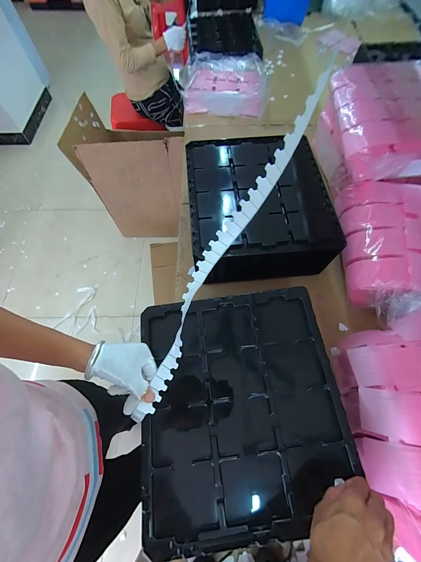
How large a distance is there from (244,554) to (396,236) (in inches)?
28.29

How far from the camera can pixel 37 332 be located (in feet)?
1.172

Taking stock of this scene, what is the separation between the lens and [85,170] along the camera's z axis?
1117mm

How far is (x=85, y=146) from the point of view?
101.4cm

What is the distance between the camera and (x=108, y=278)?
1459mm

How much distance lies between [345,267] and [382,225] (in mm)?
127

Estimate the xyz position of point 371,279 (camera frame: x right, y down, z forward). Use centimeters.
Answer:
(35.9, -0.4, 53.6)

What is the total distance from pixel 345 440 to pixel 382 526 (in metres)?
0.105

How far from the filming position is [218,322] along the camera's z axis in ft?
1.931

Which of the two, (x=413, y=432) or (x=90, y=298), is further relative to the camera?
(x=90, y=298)

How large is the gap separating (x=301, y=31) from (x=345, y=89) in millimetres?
935

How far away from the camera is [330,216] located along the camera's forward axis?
576 mm

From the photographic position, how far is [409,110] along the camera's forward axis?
586mm

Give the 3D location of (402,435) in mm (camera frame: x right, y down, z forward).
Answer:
(307, 247, 384)

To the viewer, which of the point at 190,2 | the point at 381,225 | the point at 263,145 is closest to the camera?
the point at 381,225

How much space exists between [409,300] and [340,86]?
0.603 metres

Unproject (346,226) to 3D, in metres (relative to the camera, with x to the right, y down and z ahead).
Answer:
(0.358, -0.143, 0.635)

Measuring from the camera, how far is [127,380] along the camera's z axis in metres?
0.377

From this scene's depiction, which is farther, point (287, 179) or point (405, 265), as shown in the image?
point (287, 179)

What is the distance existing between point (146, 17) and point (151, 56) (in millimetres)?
142

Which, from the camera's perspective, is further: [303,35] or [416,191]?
[303,35]

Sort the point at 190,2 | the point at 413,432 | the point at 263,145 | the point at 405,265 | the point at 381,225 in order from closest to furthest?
the point at 413,432
the point at 405,265
the point at 381,225
the point at 263,145
the point at 190,2

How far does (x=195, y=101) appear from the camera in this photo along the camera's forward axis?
92.4cm
